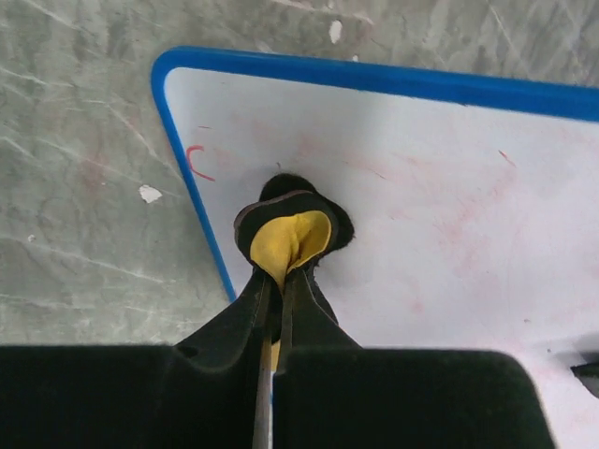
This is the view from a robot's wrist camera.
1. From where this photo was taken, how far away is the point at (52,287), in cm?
The camera is separated from the point at (52,287) by 19.9 cm.
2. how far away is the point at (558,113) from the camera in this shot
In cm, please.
Relative to the camera, the point at (558,113) sits at a depth of 8.7 cm.
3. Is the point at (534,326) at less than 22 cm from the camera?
Yes
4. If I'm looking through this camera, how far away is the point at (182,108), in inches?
From where the picture was taken, the point at (182,108) is about 6.1 in away.
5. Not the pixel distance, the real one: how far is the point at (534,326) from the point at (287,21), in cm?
The distance from the point at (534,326) to the point at (287,21) is 13.8 cm.
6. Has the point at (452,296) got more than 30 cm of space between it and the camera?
No
